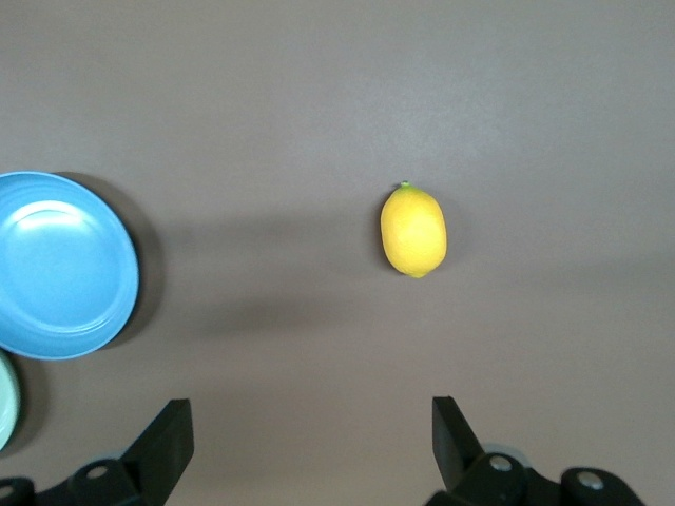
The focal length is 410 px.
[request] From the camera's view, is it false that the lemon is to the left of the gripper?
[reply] yes
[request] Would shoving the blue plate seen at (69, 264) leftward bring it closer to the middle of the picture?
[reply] no
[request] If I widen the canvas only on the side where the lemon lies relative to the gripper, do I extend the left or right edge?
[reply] right
